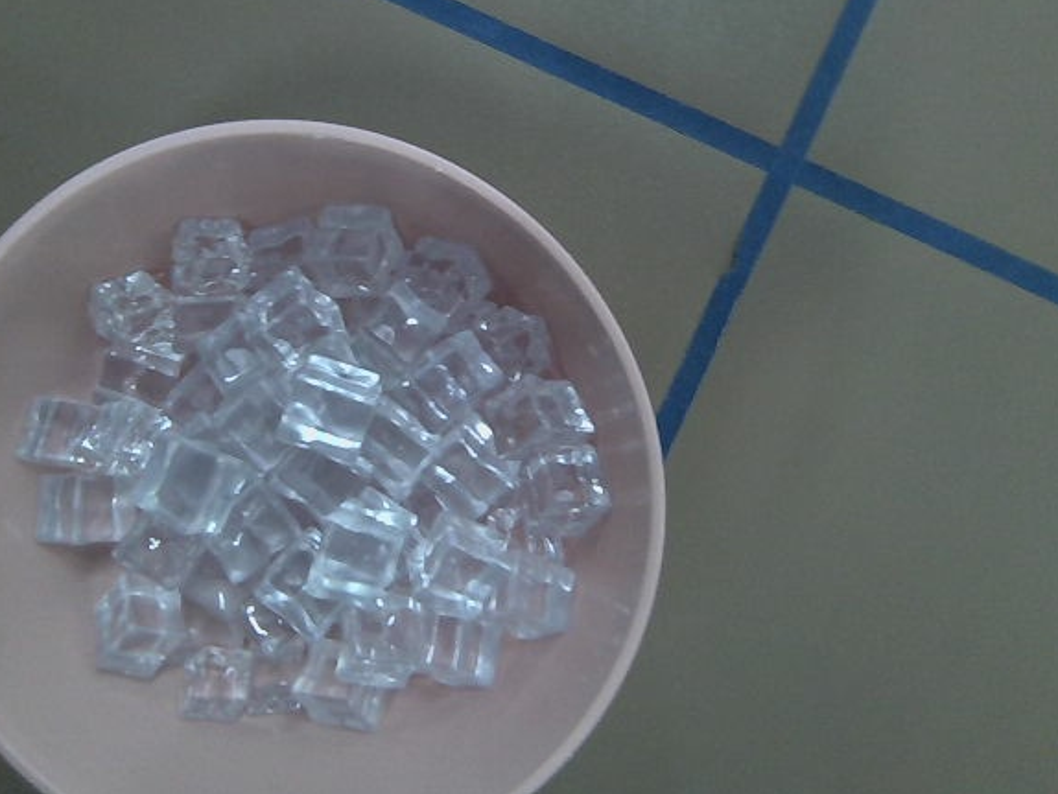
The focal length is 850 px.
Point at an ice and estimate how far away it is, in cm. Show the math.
Position in the image: (211, 255)
Opposite edges: (172, 256), (249, 256)
Size in pixels = 249 - 172 = 77 px
True size ≈ 2.4 cm
Depth = focal length · true size / size in pixels = 850 · 2.4 / 77 = 26.5 cm
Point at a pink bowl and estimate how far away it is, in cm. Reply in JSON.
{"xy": [6, 601], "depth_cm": 25.2}
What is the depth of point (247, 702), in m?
0.277
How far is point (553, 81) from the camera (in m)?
0.313
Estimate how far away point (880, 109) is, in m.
0.313
